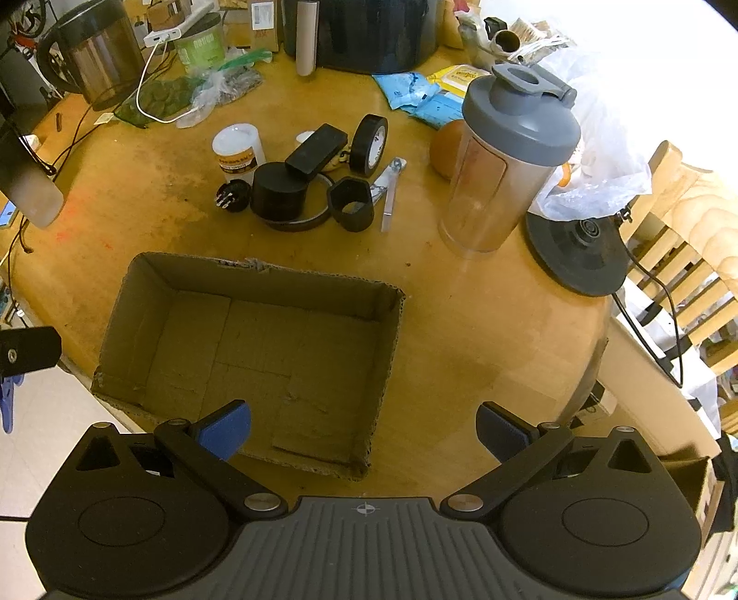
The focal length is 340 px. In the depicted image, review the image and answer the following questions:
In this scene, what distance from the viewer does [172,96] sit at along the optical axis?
0.416 meters

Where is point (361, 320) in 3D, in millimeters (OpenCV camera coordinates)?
(-3, 0, 308)

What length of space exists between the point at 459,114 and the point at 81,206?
1.834 feet

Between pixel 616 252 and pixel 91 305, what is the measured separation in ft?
2.084

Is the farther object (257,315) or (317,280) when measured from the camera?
(257,315)

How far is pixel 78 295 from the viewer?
0.318 meters

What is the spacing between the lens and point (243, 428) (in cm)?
11.8

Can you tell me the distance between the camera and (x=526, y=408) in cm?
29.0

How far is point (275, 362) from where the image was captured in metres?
0.294

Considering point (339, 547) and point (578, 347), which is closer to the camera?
point (339, 547)

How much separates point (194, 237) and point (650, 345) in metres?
0.596

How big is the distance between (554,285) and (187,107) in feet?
1.976

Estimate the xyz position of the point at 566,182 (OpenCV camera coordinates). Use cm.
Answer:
(25.3, -17.5, 35.7)

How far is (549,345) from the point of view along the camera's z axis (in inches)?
12.31

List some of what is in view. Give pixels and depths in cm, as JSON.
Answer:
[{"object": "empty cardboard box", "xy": [258, 350], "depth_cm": 29.7}]

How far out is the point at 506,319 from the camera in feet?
1.053

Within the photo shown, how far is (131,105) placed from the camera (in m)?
0.403

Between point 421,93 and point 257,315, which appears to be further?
point 421,93
